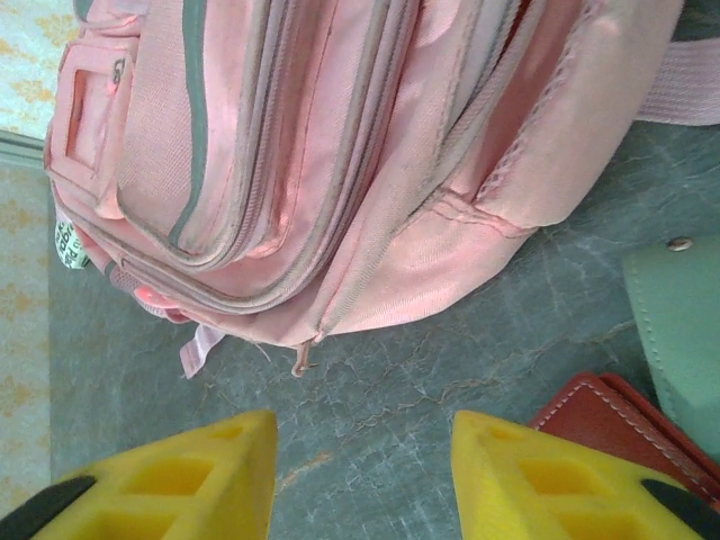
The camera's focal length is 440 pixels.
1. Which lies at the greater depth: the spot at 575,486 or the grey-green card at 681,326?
the grey-green card at 681,326
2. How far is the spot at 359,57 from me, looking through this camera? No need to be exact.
about 0.14 m
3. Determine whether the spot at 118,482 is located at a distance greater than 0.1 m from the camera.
no
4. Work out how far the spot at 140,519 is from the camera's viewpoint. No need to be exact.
about 0.06 m
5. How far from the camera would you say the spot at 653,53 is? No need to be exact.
about 0.13 m
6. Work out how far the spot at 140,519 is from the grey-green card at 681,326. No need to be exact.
about 0.14 m
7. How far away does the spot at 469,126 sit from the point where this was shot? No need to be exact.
about 0.13 m
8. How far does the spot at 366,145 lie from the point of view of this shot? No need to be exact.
about 0.15 m
